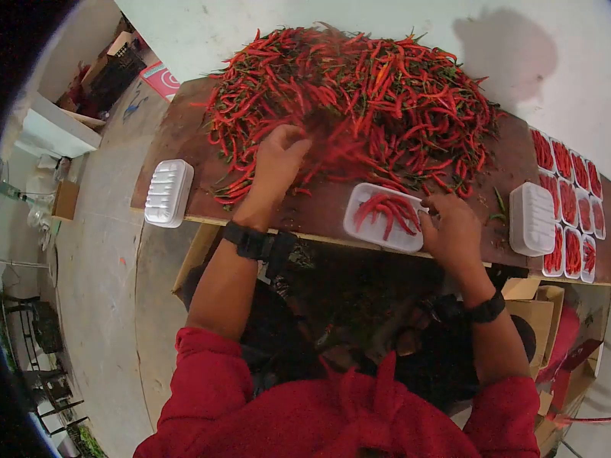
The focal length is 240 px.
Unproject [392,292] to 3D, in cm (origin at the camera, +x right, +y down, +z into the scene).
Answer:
(25.8, 19.2, 65.4)

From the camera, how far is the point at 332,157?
0.398 meters

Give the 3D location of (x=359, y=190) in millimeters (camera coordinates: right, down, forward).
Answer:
(88, -65, 379)

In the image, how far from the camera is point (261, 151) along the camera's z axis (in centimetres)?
29.9

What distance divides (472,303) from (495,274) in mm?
262

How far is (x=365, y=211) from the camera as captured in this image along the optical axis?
374 millimetres

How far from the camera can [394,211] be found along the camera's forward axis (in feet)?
1.196

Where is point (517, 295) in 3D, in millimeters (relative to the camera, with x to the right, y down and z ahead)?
(534, 167, 399)

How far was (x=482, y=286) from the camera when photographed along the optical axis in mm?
221

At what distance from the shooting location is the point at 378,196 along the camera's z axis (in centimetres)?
37.5

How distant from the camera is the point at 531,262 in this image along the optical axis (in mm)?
311

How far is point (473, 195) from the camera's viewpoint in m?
0.353

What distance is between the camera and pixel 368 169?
0.382 metres
